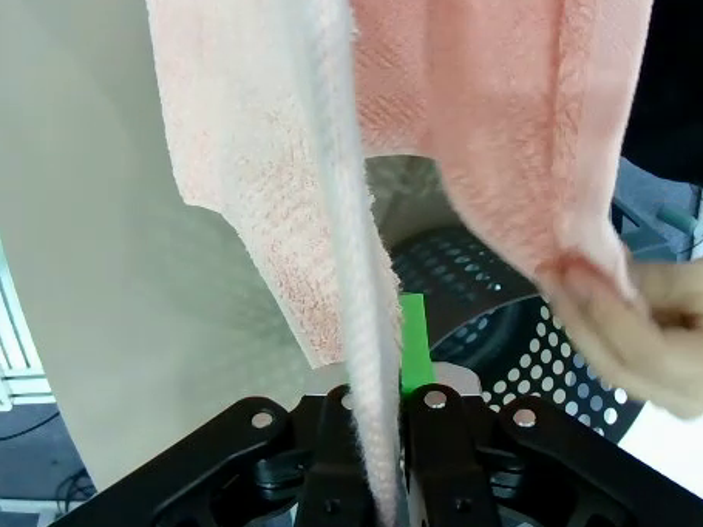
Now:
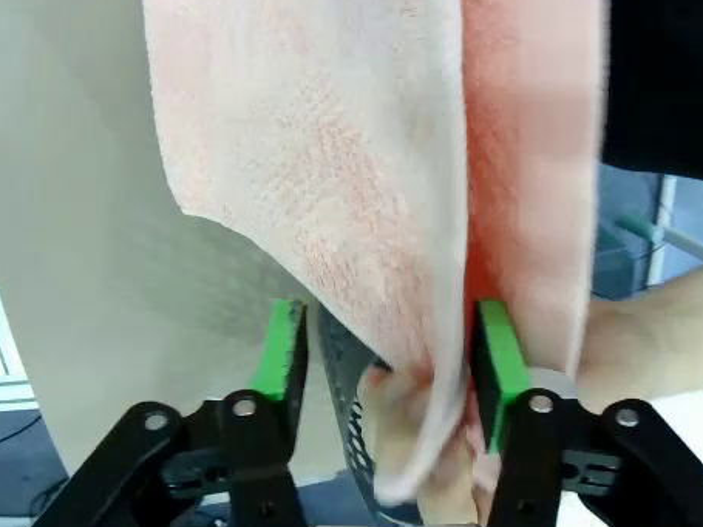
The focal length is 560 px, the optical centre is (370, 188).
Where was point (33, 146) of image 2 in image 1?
[48, 137]
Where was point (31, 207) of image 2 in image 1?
[47, 202]
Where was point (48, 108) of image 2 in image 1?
[63, 98]
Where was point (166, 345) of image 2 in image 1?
[188, 345]
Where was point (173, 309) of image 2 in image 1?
[196, 309]
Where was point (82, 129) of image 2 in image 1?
[99, 119]
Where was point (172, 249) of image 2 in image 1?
[195, 246]
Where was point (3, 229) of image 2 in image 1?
[18, 224]
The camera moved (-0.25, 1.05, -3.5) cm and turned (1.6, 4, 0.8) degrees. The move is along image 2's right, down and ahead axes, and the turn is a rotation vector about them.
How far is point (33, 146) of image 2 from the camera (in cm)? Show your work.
Same point in image 1: (48, 137)
Lens distortion: too large to triangulate
Depth ~ 44.0 cm
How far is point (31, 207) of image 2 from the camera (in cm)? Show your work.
Same point in image 1: (47, 202)
Lens distortion: too large to triangulate
Depth ~ 45.4 cm
